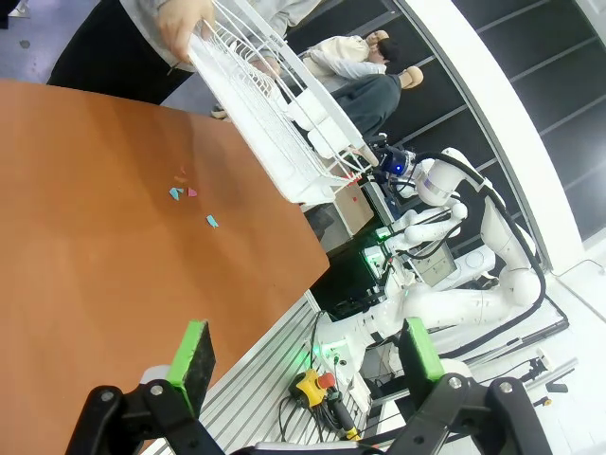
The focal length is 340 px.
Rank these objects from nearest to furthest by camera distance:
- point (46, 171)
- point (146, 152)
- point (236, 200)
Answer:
point (46, 171) → point (146, 152) → point (236, 200)

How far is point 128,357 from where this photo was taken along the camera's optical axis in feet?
1.262

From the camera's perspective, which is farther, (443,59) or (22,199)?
(443,59)

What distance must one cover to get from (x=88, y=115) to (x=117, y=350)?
0.421 meters

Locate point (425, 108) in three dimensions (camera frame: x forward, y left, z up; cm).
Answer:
(376.4, -147.5, 148.8)

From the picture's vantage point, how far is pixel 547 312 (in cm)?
300.9

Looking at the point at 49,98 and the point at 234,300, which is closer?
the point at 49,98

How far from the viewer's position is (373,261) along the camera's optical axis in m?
2.264

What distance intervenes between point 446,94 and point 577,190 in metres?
2.159

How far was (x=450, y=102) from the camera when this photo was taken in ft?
12.034

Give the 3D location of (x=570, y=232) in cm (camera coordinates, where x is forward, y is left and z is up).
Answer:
(352.5, -350.0, -0.1)

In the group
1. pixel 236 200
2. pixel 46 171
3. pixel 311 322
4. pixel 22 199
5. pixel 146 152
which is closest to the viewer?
pixel 22 199

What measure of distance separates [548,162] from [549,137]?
0.312 meters

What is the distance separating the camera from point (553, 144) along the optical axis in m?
3.378

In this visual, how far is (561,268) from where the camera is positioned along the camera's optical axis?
3650 millimetres

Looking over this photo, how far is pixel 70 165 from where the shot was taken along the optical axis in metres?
0.445

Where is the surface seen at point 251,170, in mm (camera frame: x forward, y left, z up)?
(1009, 154, 187)

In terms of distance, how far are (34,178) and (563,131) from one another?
189.88 inches

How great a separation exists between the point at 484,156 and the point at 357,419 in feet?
12.284

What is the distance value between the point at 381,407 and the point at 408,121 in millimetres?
3439

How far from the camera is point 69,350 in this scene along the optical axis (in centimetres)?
31.6

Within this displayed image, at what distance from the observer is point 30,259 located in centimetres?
31.8

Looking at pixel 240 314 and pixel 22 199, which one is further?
pixel 240 314
